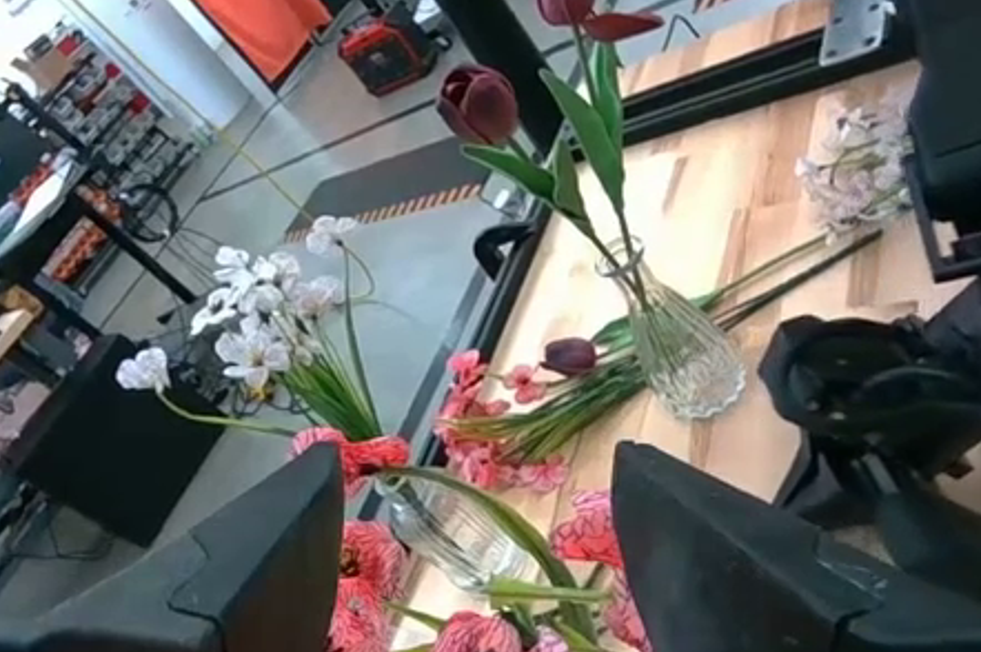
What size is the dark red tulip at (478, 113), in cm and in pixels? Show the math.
Physical size ≈ 3.4 cm
Edges: (478, 65), (478, 143)
Apparent size = 143 - 65 = 78 px
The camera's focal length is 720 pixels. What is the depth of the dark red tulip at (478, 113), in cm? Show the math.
Distance = focal length * physical size / apparent size = 720 * 3.4 / 78 = 31.4 cm
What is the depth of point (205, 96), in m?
5.970
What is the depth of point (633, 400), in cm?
57.5
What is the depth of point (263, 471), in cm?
253.7
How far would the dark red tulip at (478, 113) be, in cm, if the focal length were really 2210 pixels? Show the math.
Distance = focal length * physical size / apparent size = 2210 * 3.4 / 78 = 96.3 cm
